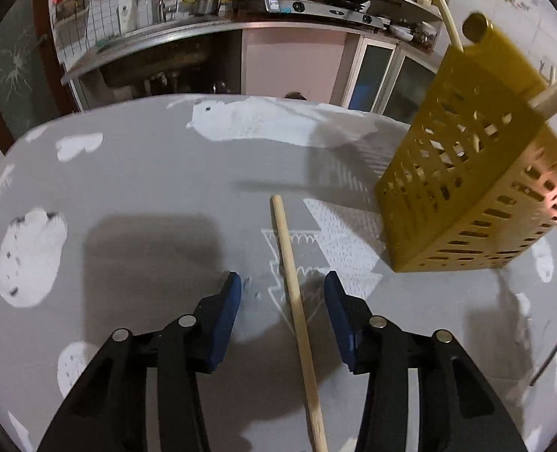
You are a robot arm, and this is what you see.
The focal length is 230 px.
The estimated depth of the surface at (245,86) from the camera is 79 cm.
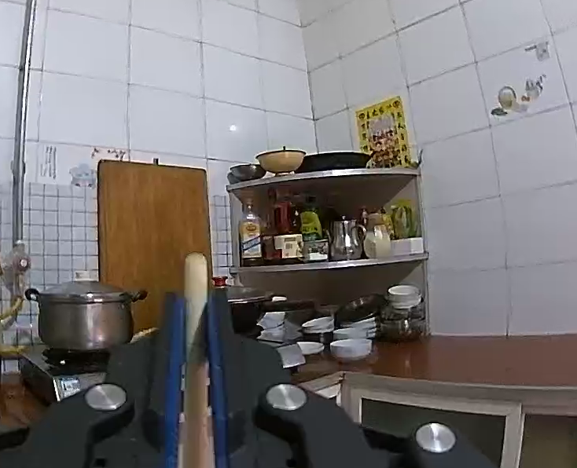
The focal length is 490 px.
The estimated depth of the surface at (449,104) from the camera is 175 cm.
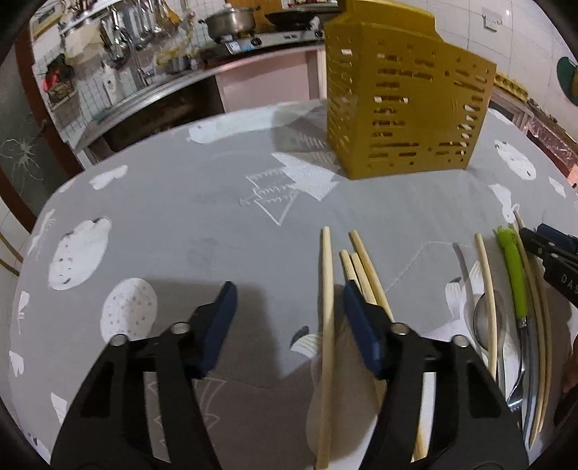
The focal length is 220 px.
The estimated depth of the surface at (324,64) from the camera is 97 cm.
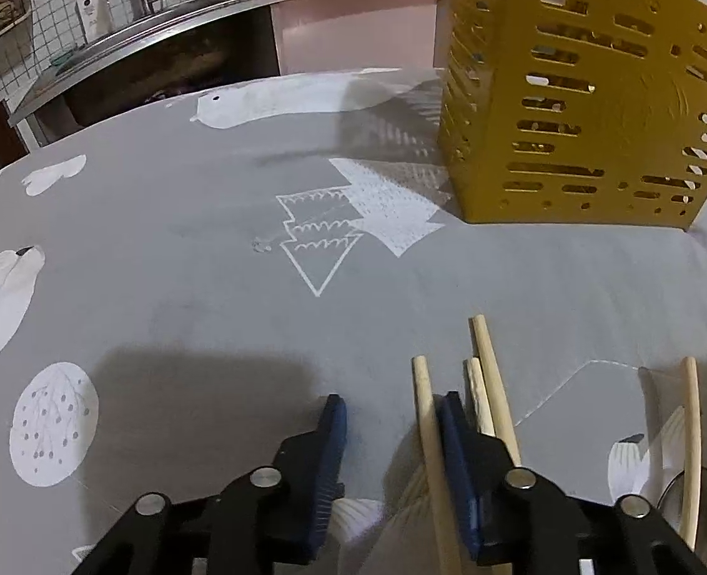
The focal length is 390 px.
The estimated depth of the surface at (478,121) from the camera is 14 cm.
